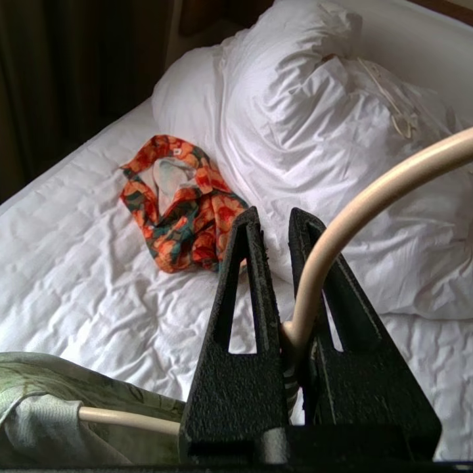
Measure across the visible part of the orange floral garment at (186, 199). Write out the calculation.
True size ≈ 22.8 cm
Edges: (142, 234), (221, 174)
Size in the image = sqrt((221 - 142)^2 + (234 - 174)^2) = 99 px
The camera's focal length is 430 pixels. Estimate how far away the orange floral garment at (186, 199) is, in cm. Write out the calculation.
Distance = focal length * true size / size in the image = 430 * 22.8 / 99 = 99.0 cm
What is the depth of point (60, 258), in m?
0.88
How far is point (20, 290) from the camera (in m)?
0.81
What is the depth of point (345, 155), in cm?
86.2
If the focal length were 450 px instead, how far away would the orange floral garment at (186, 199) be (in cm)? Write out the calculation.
Distance = focal length * true size / size in the image = 450 * 22.8 / 99 = 103.6 cm
